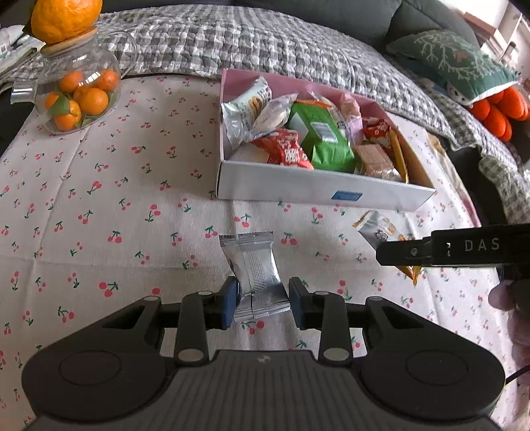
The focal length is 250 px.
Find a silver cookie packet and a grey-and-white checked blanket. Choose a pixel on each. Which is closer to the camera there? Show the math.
Silver cookie packet: pixel (249, 255), depth ~ 14.7 cm
Grey-and-white checked blanket: pixel (190, 39), depth ~ 29.7 cm
Depths: 14.7 < 29.7
Answer: silver cookie packet
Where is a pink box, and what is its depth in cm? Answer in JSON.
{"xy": [240, 180], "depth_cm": 20.1}
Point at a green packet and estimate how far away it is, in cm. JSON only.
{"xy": [328, 150], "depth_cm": 23.1}
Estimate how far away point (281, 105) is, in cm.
22.9
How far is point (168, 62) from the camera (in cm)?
29.3
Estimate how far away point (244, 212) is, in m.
0.22
